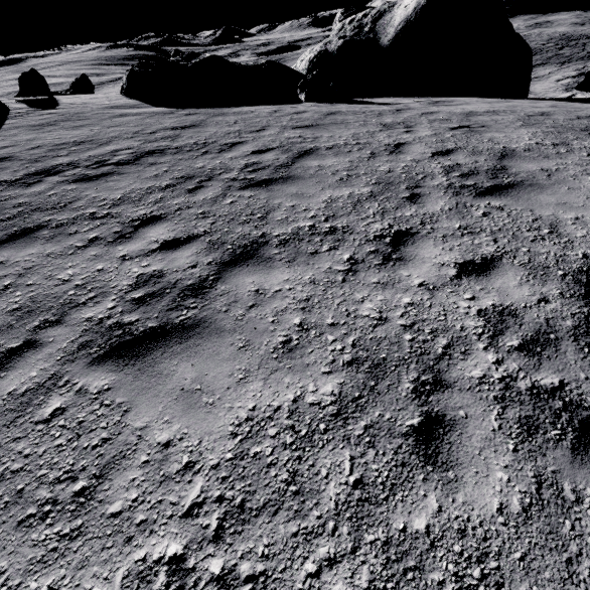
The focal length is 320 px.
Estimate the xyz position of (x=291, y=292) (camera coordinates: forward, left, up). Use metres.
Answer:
(3.81, 0.05, 0.03)

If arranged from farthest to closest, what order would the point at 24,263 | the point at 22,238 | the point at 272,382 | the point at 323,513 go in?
1. the point at 22,238
2. the point at 24,263
3. the point at 272,382
4. the point at 323,513

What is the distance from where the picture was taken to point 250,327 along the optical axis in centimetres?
343

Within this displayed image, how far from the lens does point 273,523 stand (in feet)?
6.98

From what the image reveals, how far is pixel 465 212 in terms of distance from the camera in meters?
4.93

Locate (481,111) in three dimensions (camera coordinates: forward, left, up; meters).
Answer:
(9.85, -5.71, 5.64)

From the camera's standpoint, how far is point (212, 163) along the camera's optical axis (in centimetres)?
737

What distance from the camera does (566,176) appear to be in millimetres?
5627

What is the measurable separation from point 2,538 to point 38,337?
2008 millimetres

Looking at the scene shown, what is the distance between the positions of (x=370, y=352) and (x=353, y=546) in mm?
1489

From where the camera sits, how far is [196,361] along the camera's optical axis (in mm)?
3137

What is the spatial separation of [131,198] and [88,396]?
4506 mm

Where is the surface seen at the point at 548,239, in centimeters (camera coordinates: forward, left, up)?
(427, -330, 74)

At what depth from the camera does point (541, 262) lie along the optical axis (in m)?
3.92

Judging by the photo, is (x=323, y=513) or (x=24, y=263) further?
(x=24, y=263)

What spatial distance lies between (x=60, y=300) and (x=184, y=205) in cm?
264

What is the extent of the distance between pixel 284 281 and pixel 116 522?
2692 mm

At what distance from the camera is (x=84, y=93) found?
26579mm

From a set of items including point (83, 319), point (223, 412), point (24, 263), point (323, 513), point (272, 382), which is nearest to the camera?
point (323, 513)

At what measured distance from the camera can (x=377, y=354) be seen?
306 cm

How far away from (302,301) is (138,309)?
1.94m

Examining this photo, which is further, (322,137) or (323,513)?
(322,137)

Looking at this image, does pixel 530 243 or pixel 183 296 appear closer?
pixel 183 296
